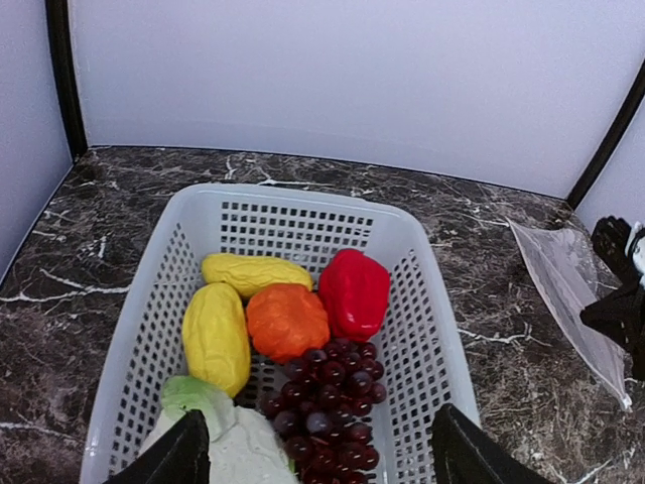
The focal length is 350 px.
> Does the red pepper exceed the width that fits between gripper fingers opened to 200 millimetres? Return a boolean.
False
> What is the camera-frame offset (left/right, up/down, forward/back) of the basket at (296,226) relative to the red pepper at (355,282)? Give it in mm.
59 millimetres to the left / 57 millimetres up / 36 millimetres forward
